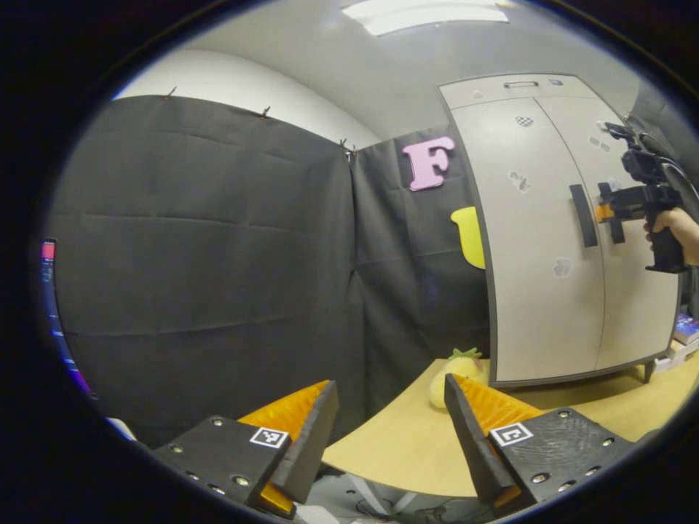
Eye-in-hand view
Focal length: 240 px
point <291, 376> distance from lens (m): 0.862
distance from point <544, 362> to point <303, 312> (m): 0.906
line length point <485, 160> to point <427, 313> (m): 0.862
